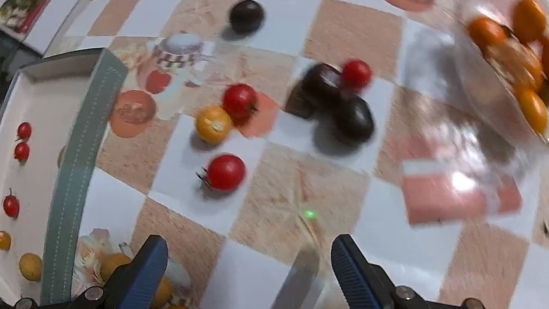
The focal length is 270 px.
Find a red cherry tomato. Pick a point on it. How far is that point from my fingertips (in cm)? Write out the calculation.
Where the fingertips would meet: pixel (251, 244), depth ~ 12.9 cm
Red cherry tomato: pixel (239, 101), depth ~ 15.1 cm
Ahead = object depth - fingertip depth = 15.1 - 12.9 = 2.2 cm
Right of the fingertips ~ -0.7 cm
Down from the fingertips ~ -7.7 cm
Straight-line distance = sqrt(ahead**2 + right**2 + down**2) = sqrt(2.2**2 + (-0.7)**2 + (-7.7)**2) = 8.0 cm
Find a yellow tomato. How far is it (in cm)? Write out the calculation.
Pixel: (212, 125)
Edge pixels: (199, 111), (225, 137)
Apparent span = sqrt((225 - 199)**2 + (137 - 111)**2) = 37 px
Real span ~ 2.1 cm
Depth = focal length * real span / apparent span = 270 * 2.1 / 37 = 15.3 cm
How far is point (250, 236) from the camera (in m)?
0.150
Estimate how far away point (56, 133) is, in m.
0.219
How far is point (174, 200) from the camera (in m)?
0.169
